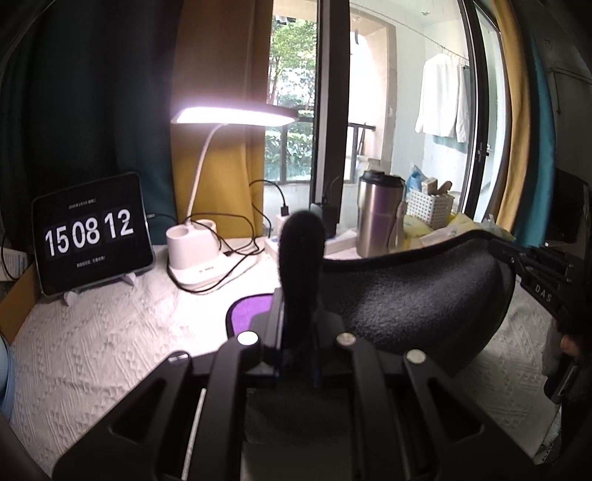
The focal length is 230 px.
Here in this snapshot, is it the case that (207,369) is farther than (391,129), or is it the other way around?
(391,129)

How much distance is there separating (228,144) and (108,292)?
0.319m

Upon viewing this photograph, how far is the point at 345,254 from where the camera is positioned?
17.55 inches

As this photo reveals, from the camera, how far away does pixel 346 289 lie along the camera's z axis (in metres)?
0.140

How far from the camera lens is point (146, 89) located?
259 mm

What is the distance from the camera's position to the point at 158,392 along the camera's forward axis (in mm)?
50

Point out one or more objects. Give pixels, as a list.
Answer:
- bench [92,352]

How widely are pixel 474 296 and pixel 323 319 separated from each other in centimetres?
13.6

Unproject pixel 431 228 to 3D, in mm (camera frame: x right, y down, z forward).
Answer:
(339, -25, 487)

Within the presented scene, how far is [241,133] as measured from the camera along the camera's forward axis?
1.081 feet

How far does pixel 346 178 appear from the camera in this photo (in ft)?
7.557

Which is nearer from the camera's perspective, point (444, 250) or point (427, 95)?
point (444, 250)

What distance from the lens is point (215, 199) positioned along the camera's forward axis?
0.377 m

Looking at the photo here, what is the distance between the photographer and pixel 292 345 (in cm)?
9.1

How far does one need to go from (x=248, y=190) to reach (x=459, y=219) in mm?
402

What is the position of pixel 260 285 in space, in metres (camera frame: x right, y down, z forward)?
(-0.053, 0.073, 0.348)

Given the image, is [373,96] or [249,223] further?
[373,96]

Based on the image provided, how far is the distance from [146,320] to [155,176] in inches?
10.04
